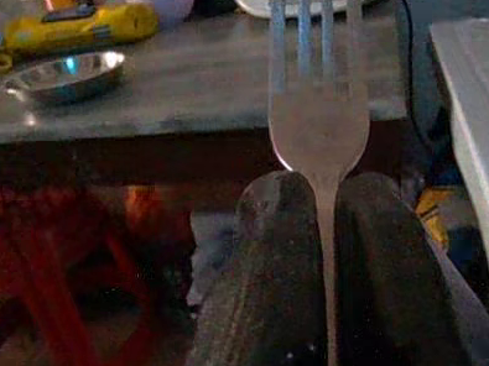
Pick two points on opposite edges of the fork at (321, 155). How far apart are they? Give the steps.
Physical span ≈ 1.9 cm
Endpoints: (277, 155), (360, 155)
Span in the image = 360 − 277 = 83 px
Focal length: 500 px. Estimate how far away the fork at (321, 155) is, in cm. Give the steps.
Depth = focal length × physical span / span in the image = 500 × 1.9 / 83 = 11.4 cm
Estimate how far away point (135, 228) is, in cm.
121.8
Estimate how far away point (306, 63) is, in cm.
13.2
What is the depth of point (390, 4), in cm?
84.8
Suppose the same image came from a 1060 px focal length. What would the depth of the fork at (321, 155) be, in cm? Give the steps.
Depth = focal length × physical span / span in the image = 1060 × 1.9 / 83 = 24.3 cm
